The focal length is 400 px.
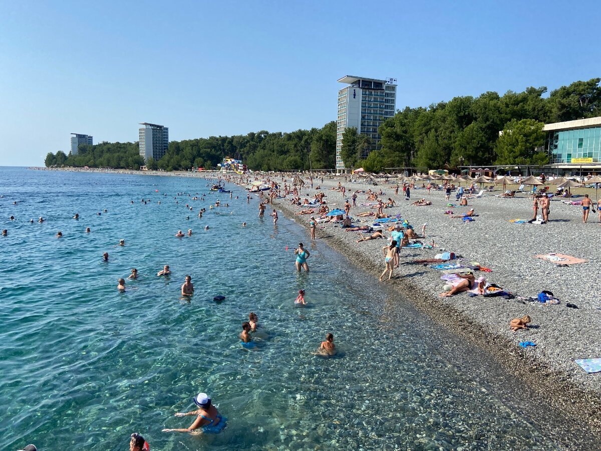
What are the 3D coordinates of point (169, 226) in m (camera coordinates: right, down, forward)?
(-11.11, 0.11, 33.50)

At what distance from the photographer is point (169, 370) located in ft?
31.0

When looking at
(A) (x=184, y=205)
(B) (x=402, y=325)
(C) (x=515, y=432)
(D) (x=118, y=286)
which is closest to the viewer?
(C) (x=515, y=432)

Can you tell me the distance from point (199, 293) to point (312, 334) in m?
5.69

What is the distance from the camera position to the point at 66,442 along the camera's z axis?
23.2 ft

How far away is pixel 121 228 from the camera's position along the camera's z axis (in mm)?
33031

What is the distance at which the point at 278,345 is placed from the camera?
1069 cm

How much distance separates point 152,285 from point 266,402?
32.4ft

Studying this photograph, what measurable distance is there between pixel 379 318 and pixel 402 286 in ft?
10.1

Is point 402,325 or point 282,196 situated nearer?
point 402,325

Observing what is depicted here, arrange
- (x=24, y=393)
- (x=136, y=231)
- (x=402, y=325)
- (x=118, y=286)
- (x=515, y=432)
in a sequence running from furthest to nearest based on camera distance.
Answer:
(x=136, y=231), (x=118, y=286), (x=402, y=325), (x=24, y=393), (x=515, y=432)

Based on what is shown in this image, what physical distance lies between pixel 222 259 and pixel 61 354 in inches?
422

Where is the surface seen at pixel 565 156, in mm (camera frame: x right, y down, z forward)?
(38336, -10047, 57406)

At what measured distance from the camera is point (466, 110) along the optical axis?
69.0m

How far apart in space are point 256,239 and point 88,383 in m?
18.1

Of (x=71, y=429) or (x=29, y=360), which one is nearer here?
(x=71, y=429)

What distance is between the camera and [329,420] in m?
7.57

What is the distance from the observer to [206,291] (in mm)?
15422

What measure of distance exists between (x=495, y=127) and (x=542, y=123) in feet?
26.4

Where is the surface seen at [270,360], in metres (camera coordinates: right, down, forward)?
(-0.76, 3.37, 9.91)

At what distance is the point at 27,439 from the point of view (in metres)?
7.17

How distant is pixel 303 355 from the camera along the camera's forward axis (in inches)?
398

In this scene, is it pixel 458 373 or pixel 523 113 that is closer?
pixel 458 373
